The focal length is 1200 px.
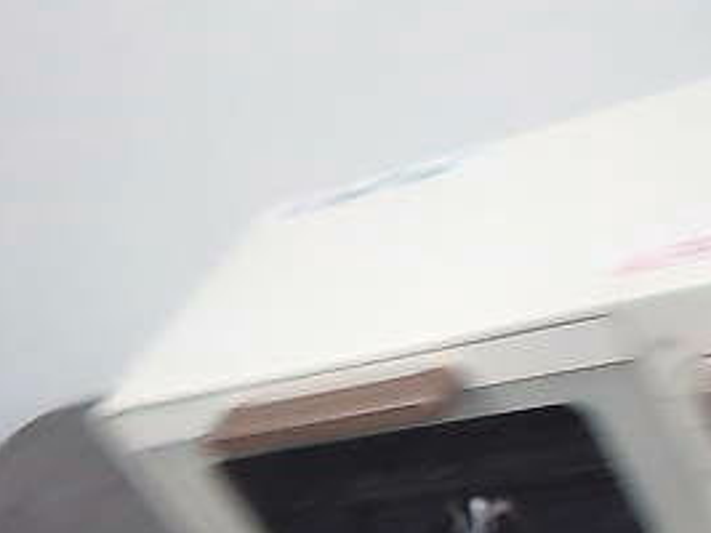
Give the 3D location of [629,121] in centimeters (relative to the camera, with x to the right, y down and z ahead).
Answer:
(14.7, -7.8, 63.5)

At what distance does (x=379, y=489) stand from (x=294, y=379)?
0.078m

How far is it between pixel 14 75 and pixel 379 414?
0.620 metres

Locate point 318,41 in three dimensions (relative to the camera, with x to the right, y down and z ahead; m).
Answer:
(-0.027, -0.169, 0.913)

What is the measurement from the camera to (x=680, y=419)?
0.488 meters

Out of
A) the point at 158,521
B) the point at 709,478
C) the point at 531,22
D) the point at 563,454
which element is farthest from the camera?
the point at 158,521

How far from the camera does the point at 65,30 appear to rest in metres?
0.986

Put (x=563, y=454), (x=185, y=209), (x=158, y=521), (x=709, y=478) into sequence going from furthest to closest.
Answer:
(x=185, y=209), (x=158, y=521), (x=563, y=454), (x=709, y=478)

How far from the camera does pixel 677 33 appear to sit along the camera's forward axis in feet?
2.675

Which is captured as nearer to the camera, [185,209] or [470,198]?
[470,198]

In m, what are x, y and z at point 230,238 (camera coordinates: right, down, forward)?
(-0.105, -0.023, 1.038)

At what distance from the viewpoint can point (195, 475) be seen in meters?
0.645

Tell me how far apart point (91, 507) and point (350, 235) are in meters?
0.452

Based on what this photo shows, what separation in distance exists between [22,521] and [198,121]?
37.8 centimetres

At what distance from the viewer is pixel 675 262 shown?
1.564 ft

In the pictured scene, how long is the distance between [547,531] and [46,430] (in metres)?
0.756

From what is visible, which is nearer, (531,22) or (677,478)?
(677,478)

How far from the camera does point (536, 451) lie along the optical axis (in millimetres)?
538

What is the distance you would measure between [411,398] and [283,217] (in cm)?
27.2

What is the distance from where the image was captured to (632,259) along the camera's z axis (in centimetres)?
49.7

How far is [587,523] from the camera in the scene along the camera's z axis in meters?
0.551

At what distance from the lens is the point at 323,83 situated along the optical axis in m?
0.931
